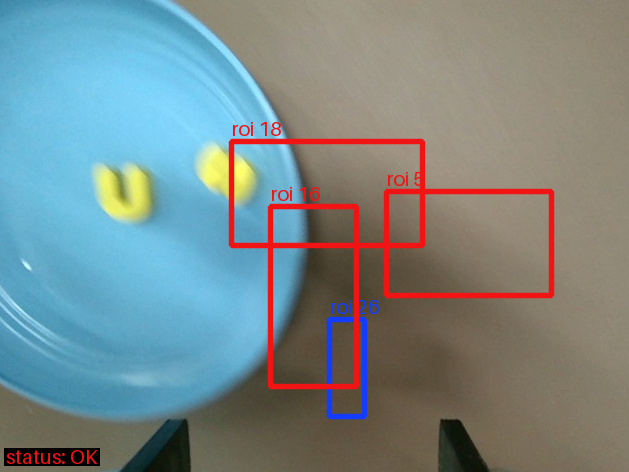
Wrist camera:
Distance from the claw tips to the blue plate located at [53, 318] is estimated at 15 cm.
